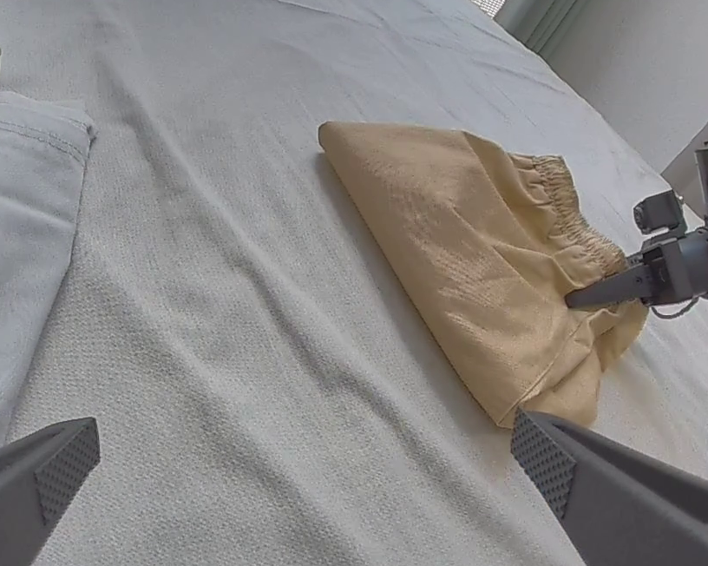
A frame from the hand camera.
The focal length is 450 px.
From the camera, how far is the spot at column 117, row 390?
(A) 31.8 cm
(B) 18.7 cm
B
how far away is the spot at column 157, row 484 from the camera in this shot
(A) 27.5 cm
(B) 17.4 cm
B
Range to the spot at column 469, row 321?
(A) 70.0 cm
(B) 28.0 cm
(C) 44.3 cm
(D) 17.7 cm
B
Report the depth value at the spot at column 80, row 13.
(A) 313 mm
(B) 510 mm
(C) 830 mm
A
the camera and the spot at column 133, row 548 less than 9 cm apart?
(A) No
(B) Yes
A
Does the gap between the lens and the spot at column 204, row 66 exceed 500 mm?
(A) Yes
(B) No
B
